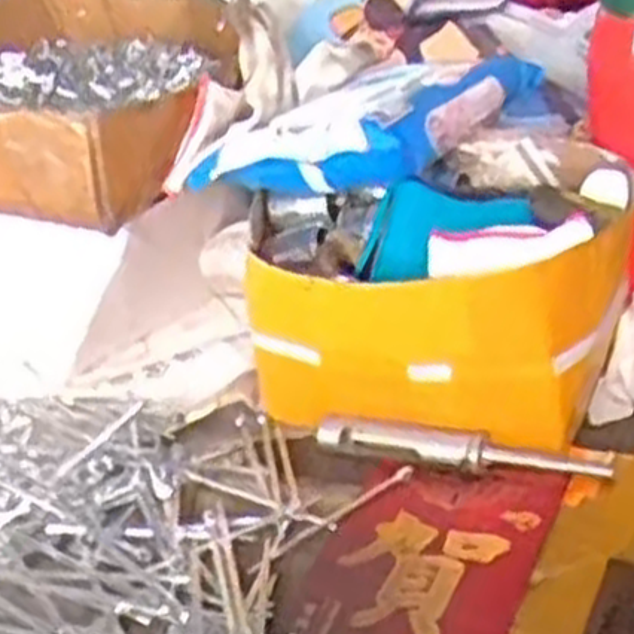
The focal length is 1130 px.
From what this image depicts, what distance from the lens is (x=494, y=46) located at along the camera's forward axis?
0.712 meters

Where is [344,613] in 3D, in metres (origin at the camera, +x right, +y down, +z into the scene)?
(0.011, 0.116, 0.435)

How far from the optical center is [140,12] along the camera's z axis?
2.259 feet

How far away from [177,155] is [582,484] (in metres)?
0.251

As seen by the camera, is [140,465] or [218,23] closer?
[140,465]

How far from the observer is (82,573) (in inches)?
18.51

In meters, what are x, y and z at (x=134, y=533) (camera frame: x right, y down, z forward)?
(-0.079, 0.094, 0.489)

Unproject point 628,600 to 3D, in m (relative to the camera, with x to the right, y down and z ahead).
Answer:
(0.122, 0.111, 0.432)

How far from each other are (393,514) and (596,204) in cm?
16.9

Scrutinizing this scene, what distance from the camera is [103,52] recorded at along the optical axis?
68.6 cm

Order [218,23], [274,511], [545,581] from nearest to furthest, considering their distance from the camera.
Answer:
[545,581]
[274,511]
[218,23]

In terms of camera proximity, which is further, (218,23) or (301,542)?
(218,23)

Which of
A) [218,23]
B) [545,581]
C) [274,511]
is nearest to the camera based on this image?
[545,581]

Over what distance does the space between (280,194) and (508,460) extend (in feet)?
0.573

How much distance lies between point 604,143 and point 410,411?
0.162 m

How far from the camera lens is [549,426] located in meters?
0.499

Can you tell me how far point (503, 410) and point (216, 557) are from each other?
0.141 metres

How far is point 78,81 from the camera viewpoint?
2.177 ft

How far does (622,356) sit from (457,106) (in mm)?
145

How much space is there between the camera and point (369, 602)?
437 millimetres

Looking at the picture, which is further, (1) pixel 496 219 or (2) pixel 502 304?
(1) pixel 496 219

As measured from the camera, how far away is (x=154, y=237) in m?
0.627

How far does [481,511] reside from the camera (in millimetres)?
469
